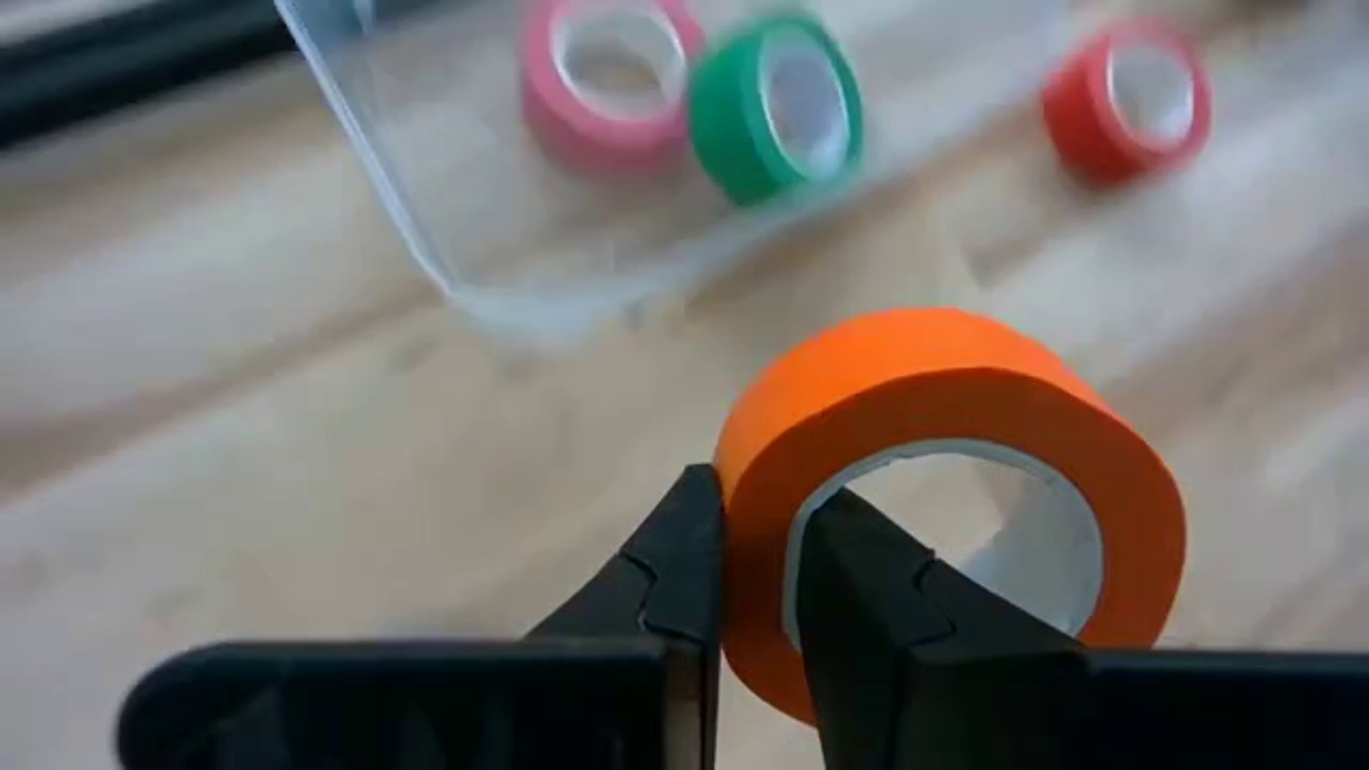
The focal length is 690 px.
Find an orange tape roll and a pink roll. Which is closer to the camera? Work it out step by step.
Orange tape roll: pixel (914, 383), depth ≈ 8.1 cm
Pink roll: pixel (610, 135), depth ≈ 22.0 cm
Comparison: 8.1 < 22.0
Closer to the camera: orange tape roll
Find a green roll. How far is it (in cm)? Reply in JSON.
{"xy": [777, 118], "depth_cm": 21.6}
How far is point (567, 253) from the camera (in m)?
0.238
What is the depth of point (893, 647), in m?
0.062
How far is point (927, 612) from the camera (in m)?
0.063
